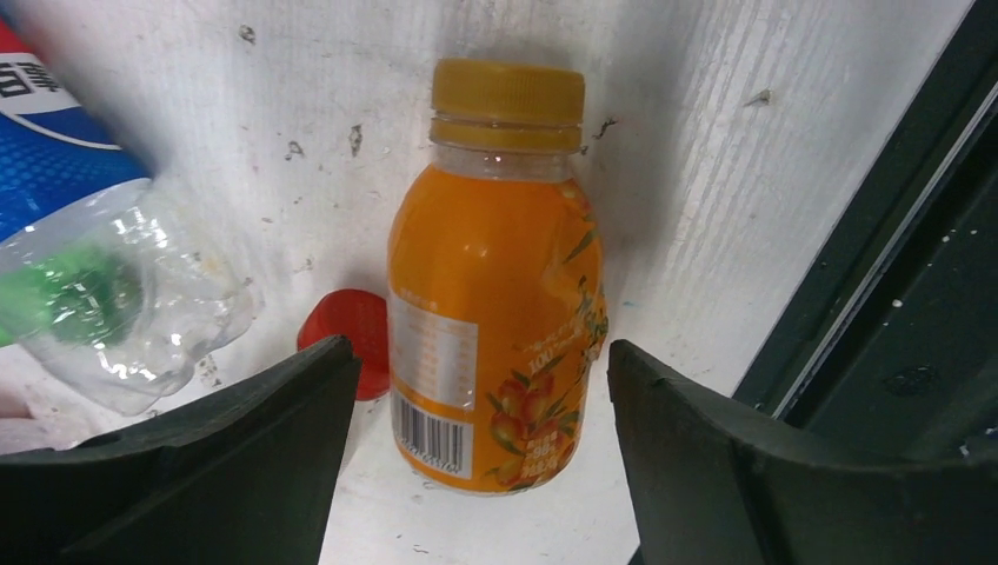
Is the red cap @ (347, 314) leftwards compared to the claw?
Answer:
Yes.
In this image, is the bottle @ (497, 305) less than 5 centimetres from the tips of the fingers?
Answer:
Yes.
